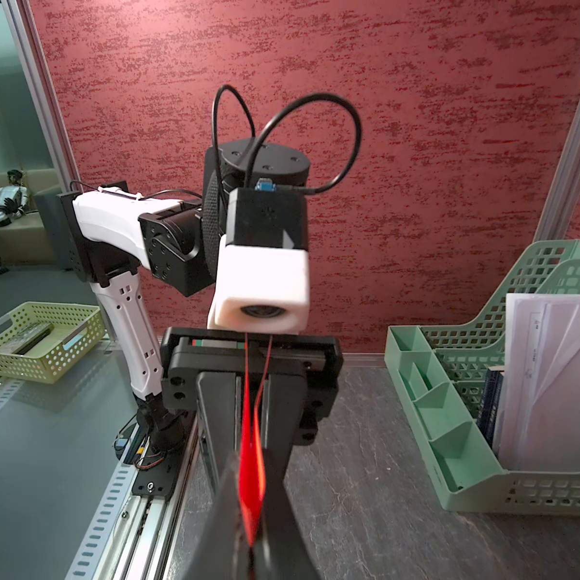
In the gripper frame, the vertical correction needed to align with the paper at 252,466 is 1.4 cm up.
